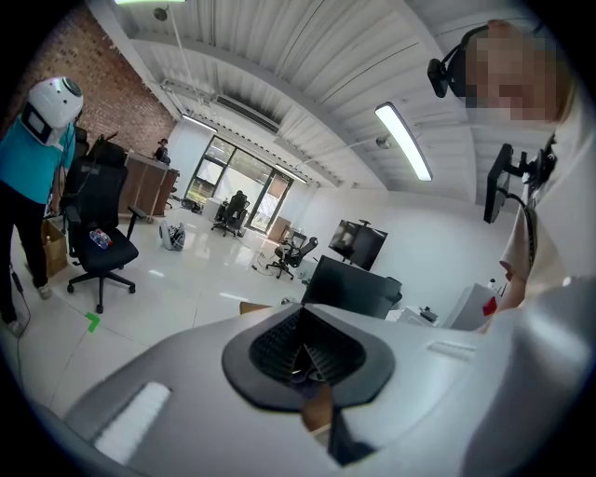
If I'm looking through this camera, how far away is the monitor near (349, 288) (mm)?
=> 376
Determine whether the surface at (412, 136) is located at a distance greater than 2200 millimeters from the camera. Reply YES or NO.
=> NO
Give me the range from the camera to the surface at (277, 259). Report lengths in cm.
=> 359.4
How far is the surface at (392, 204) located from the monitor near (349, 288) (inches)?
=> 113.6
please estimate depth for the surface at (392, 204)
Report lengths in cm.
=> 254.0
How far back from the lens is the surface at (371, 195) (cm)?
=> 308.3
